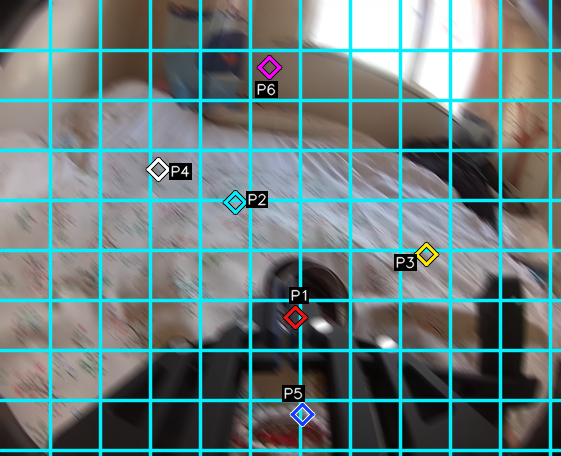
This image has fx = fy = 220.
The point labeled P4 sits 415 millimeters from the camera.
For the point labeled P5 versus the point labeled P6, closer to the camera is the point labeled P5.
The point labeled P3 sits 335 millimeters from the camera.
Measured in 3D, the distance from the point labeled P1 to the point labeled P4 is 459 millimeters.
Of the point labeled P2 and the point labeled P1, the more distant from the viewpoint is the point labeled P2.
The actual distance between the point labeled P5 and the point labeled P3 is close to 345 millimeters.
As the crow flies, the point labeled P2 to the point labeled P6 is 820 millimeters.
